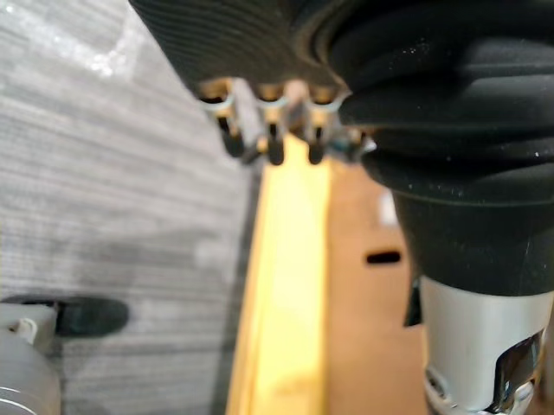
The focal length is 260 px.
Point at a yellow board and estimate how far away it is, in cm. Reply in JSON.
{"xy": [278, 379], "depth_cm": 42.7}
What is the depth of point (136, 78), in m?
0.577
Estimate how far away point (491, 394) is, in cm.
6.4
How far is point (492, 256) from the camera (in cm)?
5.6
